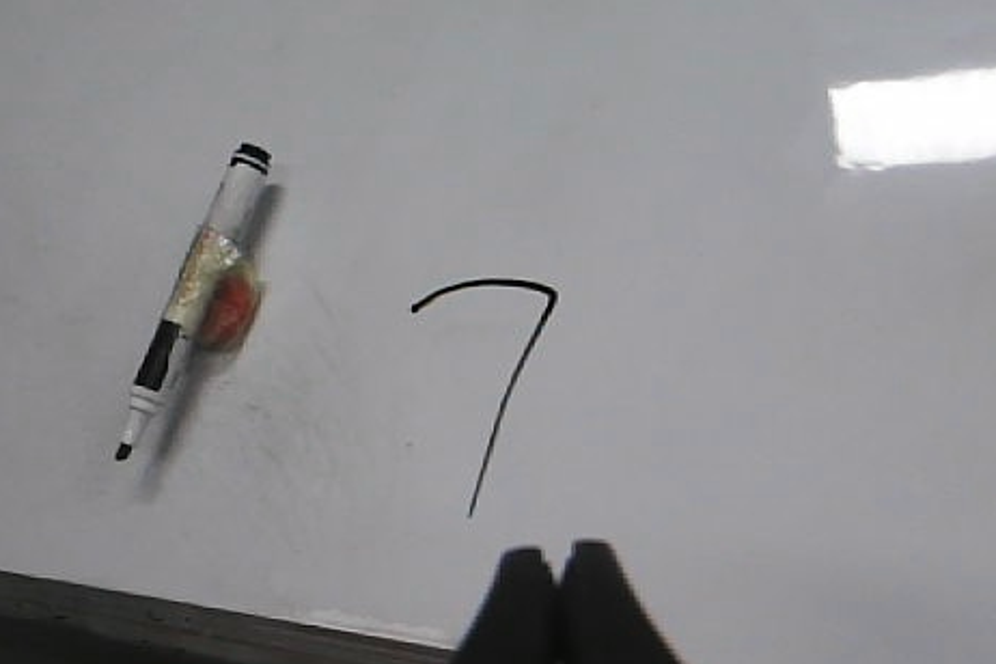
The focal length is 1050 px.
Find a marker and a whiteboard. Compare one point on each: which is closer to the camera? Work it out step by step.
Marker: at (214, 253), depth ≈ 42.8 cm
Whiteboard: at (895, 425), depth ≈ 32.0 cm
Depths: 32.0 < 42.8
Closer to the camera: whiteboard
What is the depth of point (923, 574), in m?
0.304
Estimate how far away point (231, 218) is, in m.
0.431
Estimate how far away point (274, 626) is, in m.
0.385
